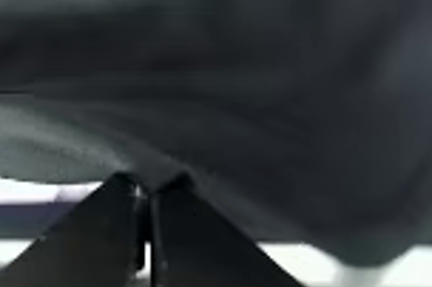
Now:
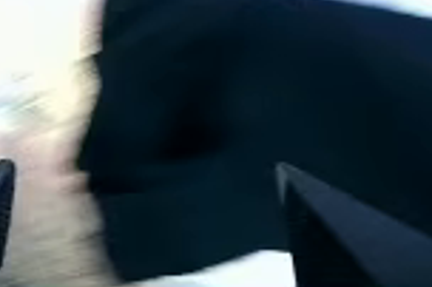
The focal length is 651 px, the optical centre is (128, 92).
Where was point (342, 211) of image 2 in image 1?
on the gripper
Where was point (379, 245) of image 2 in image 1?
on the gripper
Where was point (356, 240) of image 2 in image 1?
on the gripper
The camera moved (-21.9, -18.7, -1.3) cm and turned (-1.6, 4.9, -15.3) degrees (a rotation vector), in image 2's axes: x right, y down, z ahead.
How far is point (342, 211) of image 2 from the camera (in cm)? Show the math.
Match in image 1: it moves with the camera, so can't triangulate
Depth ~ 13.4 cm
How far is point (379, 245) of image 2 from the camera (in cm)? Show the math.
Match in image 1: it moves with the camera, so can't triangulate
Depth ~ 11.7 cm
